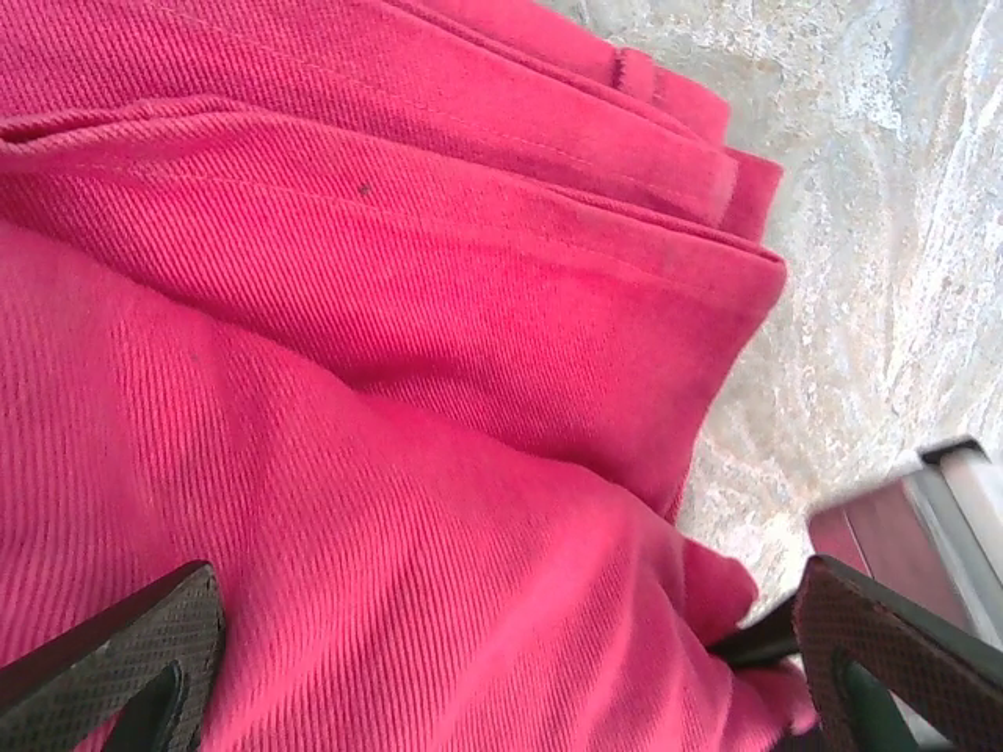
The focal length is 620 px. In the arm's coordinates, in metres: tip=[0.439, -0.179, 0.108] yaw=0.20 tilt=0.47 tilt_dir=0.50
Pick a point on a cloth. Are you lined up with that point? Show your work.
Cloth: at (387, 290)
Going straight down, the gripper lands at: (444, 507)
Error right in the image ≈ 0.004 m
Error up in the image ≈ 0.036 m
Image right, in the arm's axes = (cos(yaw), sin(yaw)) = (cos(0.20), sin(0.20)) = (0.980, 0.199)
Image up, in the arm's axes = (-sin(yaw), cos(yaw)) = (-0.199, 0.980)
Move = error right * image right + error up * image up = 0.004 * (0.980, 0.199) + 0.036 * (-0.199, 0.980) = (-0.003, 0.036) m
New position = tip + move = (0.439, -0.179) + (-0.003, 0.036) = (0.436, -0.143) m
Length of the move = sqrt((-0.003)^2 + 0.036^2) = 0.036 m
Lined up (within 0.02 m)? 0.036 >= 0.02, so no
